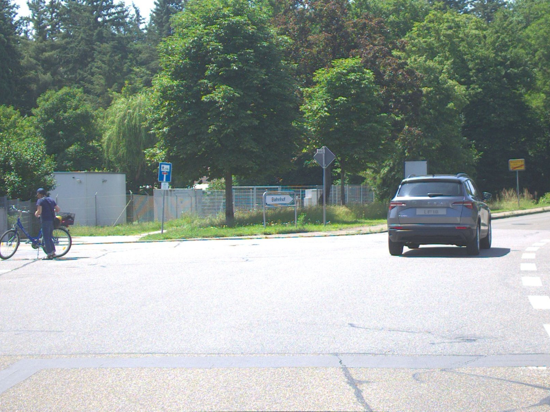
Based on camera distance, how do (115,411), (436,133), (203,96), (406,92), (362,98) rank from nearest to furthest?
(115,411)
(203,96)
(362,98)
(406,92)
(436,133)

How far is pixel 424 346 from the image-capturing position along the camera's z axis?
10820 mm

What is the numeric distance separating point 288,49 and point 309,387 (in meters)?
38.4

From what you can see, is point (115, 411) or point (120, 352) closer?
point (115, 411)

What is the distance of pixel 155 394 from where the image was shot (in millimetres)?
8551

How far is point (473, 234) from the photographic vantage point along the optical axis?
22.2m

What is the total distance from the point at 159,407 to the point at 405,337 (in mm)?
3872

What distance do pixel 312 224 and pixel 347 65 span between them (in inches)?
518

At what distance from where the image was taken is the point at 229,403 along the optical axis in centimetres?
822

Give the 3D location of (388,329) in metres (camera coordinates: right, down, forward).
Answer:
(1.14, 1.24, 11.84)

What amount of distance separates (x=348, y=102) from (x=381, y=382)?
41.3 metres

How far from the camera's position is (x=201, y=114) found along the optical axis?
45.3 meters

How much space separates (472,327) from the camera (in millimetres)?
12080

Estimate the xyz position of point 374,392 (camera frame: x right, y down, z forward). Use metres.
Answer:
(0.73, 1.37, 8.68)

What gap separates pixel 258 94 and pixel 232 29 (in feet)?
9.18

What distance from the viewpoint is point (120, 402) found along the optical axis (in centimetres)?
834

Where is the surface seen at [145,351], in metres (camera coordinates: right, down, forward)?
(-1.17, 1.31, 10.65)

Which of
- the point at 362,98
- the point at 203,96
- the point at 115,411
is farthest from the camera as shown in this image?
the point at 362,98

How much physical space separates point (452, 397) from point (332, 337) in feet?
9.90

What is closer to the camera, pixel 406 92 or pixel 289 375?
pixel 289 375

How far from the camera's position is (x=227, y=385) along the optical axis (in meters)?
8.95

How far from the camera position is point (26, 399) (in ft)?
27.6

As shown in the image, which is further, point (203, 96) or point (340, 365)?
point (203, 96)
